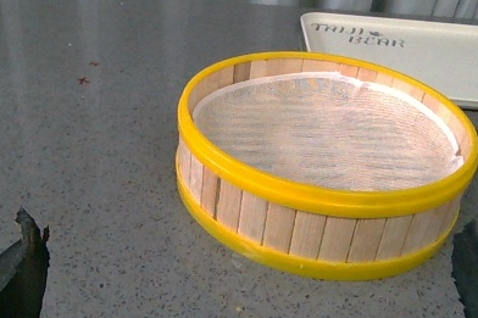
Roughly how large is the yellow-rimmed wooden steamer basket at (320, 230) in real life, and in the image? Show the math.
Physical size ≈ 18.0 cm
Edges: (180, 133), (460, 197)
Size in pixels = sqrt((460 - 180)^2 + (197 - 133)^2) = 287 px
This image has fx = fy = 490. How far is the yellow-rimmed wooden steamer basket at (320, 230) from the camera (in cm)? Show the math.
Distance from the camera = focal length * physical size / size in pixels = 490 * 18.0 / 287 = 30.7 cm
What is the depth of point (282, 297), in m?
0.289
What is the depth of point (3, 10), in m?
0.720
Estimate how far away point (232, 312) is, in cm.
27.8
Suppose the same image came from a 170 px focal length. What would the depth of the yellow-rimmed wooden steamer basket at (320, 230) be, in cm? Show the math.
Distance from the camera = focal length * physical size / size in pixels = 170 * 18.0 / 287 = 10.7 cm
